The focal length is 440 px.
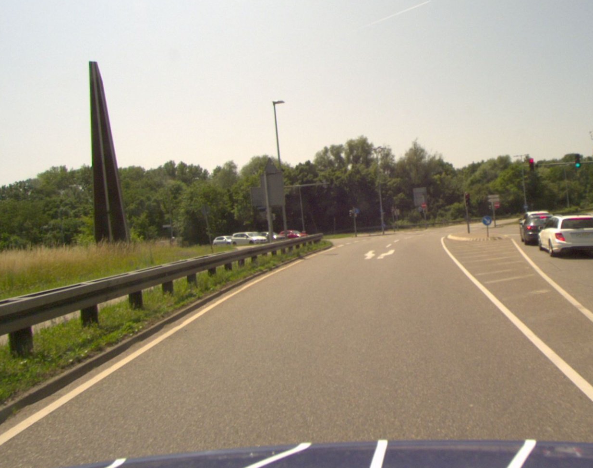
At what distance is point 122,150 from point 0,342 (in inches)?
1067

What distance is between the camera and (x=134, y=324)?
7660 mm

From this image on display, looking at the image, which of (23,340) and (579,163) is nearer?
(23,340)

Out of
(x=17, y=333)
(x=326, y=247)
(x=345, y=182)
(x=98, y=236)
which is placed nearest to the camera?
(x=17, y=333)

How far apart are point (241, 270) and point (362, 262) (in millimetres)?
5293

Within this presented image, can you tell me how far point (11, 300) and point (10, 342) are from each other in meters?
8.45

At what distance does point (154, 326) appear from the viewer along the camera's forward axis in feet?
24.2

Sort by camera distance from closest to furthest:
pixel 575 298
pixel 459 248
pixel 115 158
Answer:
pixel 575 298, pixel 459 248, pixel 115 158

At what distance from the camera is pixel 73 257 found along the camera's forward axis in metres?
17.9

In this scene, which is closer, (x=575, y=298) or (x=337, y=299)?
(x=575, y=298)

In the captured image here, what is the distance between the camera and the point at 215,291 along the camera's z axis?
35.4 feet

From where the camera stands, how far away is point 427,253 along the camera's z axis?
1892 cm

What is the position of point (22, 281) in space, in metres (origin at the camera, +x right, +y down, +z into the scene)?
(-8.02, 1.43, 15.32)

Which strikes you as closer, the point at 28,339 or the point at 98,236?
the point at 28,339

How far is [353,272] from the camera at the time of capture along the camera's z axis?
13645mm

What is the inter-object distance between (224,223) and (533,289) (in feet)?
241

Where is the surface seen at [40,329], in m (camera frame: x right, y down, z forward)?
(-2.69, 1.03, 5.47)

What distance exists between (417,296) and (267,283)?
5085 millimetres

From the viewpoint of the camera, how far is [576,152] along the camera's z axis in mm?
31811

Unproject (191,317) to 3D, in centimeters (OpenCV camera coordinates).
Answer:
(-178, 151, 854)

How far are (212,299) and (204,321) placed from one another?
175 centimetres

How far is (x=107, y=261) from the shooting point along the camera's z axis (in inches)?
796

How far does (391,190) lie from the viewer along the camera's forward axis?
7474 cm
